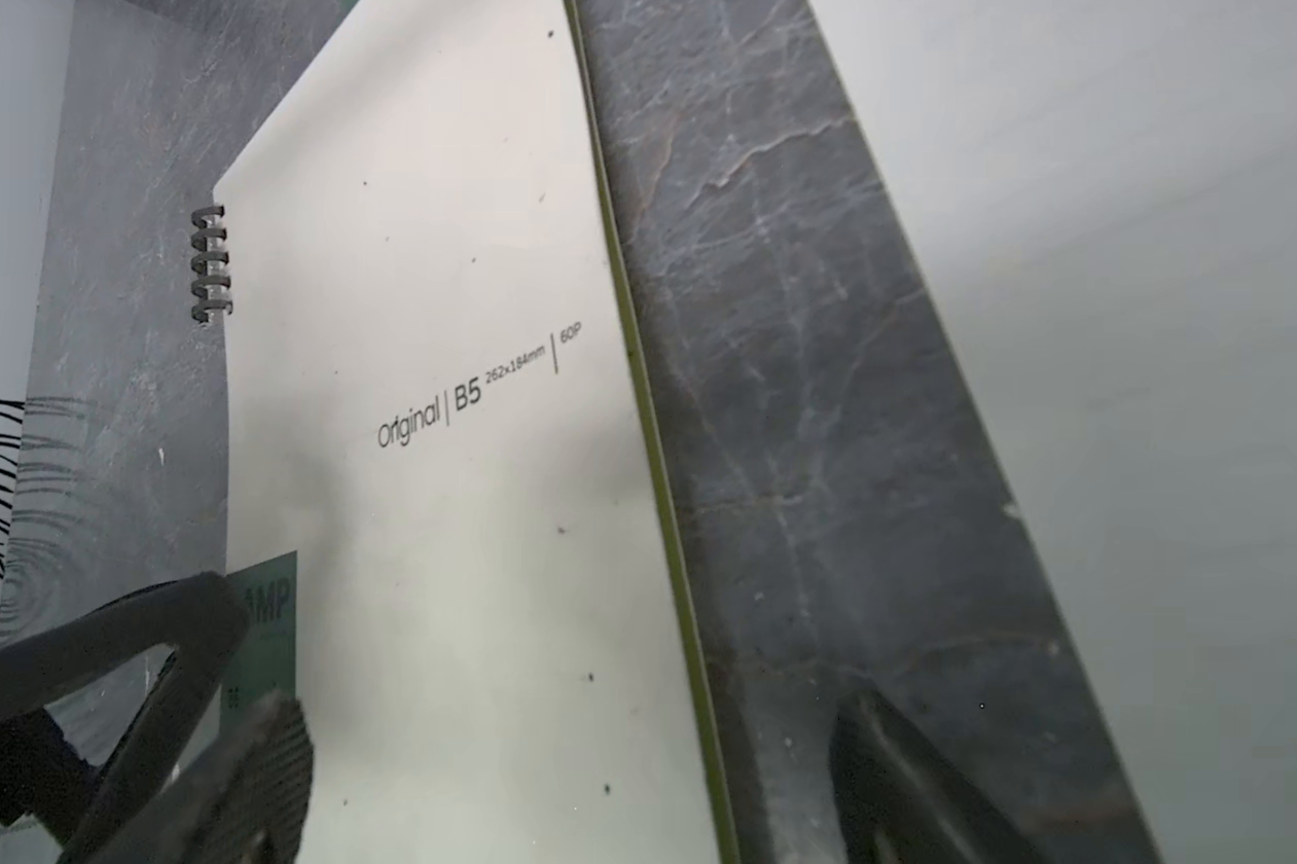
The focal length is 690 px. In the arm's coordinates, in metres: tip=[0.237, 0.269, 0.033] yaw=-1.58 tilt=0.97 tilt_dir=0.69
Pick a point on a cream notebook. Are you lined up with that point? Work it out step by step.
Cream notebook: pixel (445, 529)
Going straight down, the gripper lands at: (685, 689)
Error right in the image: about -0.063 m
Error up in the image: about 0.021 m
Image right, in the arm's axes = (cos(yaw), sin(yaw)) = (cos(-1.58), sin(-1.58)) = (-0.009, -1.000)
Image up, in the arm's axes = (-sin(yaw), cos(yaw)) = (1.000, -0.009)
Move = error right * image right + error up * image up = -0.063 * (-0.009, -1.000) + 0.021 * (1.000, -0.009) = (0.022, 0.063) m
Goal = tip + move = (0.237, 0.269) + (0.022, 0.063) = (0.259, 0.332) m
Distance to move = sqrt(0.022^2 + 0.063^2) = 0.067 m
Lined up (within 0.02 m)? 0.067 >= 0.02, so no
